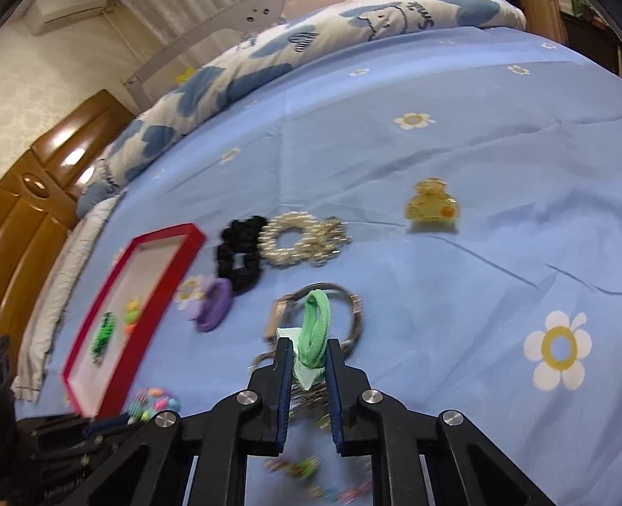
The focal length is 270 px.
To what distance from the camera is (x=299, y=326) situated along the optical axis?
0.604 ft

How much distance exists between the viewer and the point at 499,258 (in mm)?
149

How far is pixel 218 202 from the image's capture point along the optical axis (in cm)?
37.3

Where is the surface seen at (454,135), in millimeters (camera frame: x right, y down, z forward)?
(161, -137, 251)

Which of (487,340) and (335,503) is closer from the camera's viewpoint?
(335,503)

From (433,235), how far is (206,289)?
19.4 cm

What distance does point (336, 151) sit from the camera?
1.045 ft

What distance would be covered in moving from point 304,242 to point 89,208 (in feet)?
3.594

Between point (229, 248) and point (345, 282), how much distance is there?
0.128m

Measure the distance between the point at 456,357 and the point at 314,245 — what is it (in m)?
0.145

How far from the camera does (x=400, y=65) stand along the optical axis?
454mm

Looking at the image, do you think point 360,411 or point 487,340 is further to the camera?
point 487,340

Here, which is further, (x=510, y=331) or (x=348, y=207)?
(x=348, y=207)

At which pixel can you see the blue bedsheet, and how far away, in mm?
[452, 248], 172 mm

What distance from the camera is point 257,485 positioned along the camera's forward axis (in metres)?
0.116

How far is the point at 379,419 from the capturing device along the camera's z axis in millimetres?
63

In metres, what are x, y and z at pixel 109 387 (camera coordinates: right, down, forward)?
(-0.208, 0.132, 0.190)

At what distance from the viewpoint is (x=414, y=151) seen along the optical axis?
26.0 cm

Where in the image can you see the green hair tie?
(316, 326)
